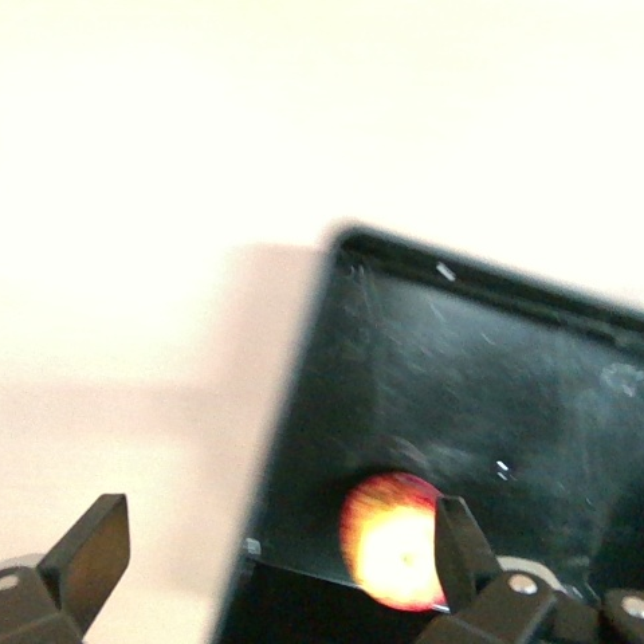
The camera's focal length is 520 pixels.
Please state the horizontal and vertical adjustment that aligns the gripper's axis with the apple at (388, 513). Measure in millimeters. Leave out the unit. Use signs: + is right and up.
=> (52, -54)
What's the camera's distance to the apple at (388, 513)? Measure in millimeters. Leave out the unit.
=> 293
